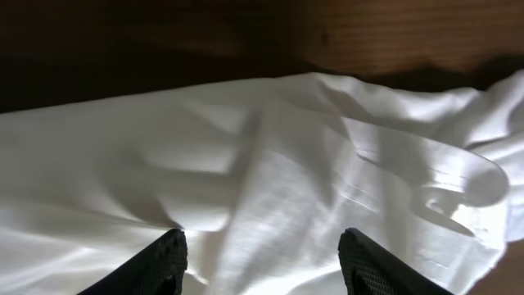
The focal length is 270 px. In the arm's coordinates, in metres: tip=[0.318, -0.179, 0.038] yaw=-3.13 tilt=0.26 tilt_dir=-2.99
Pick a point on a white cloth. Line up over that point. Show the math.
White cloth: pixel (259, 161)
Where the gripper would land: (246, 197)
Gap right in the image ≈ 0.006 m
Gap up in the image ≈ 0.015 m
Image right, in the arm's axes = (cos(yaw), sin(yaw)) = (cos(-3.13), sin(-3.13)) = (-1.000, -0.012)
Image up, in the arm's axes = (-sin(yaw), cos(yaw)) = (0.012, -1.000)
Move = gap right × image right + gap up × image up = 0.006 × (-1.000, -0.012) + 0.015 × (0.012, -1.000) = (-0.006, -0.015) m
New position = tip + move = (0.318, -0.179) + (-0.006, -0.015) = (0.312, -0.194) m
Distance to move = √((-0.006)² + (-0.015)²) = 0.016 m
Lined up before moving (within 0.02 m)? 0.016 < 0.02, so yes
